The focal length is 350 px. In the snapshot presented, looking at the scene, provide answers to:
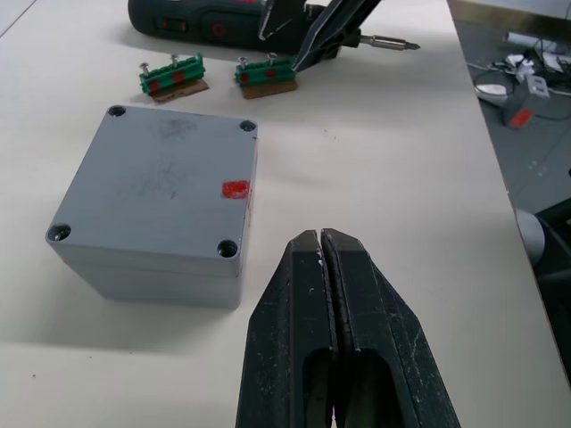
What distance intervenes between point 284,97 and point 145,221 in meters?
0.178

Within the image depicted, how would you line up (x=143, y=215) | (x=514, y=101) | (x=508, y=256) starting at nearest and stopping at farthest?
(x=143, y=215) < (x=508, y=256) < (x=514, y=101)

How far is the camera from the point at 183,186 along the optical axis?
0.143 meters

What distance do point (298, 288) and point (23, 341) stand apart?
0.156m

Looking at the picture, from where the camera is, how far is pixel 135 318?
166mm

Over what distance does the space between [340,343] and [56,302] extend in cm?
16.0

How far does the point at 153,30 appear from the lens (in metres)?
0.274

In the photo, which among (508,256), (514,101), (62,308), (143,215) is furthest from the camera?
(514,101)

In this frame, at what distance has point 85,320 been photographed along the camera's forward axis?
163mm

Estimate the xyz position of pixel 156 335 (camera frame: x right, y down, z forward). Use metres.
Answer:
(-0.060, 0.057, 0.163)

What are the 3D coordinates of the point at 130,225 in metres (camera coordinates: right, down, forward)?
(-0.058, 0.004, 0.130)

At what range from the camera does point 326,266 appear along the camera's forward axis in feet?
0.249

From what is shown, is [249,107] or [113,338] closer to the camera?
[113,338]

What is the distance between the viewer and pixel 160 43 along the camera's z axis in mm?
292

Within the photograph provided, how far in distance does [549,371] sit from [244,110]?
0.243 m

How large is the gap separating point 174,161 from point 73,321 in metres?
0.090

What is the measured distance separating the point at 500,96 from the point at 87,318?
4.779 feet

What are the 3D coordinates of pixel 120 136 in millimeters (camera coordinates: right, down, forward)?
(-72, -34, 153)

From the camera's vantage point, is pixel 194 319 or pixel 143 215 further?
pixel 194 319

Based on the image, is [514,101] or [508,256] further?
[514,101]

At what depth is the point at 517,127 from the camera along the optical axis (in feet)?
3.954

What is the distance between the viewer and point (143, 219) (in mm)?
132

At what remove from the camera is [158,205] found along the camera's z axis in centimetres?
13.7
